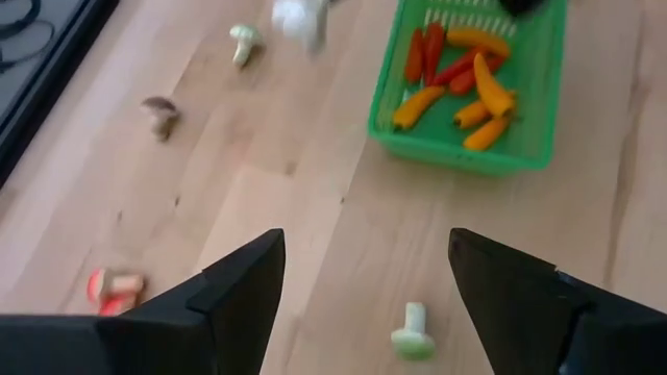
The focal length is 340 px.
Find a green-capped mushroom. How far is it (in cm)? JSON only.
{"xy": [413, 332], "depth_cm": 21.0}
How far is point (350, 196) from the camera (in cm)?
26.5
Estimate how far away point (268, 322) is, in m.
0.089
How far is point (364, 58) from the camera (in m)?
0.301
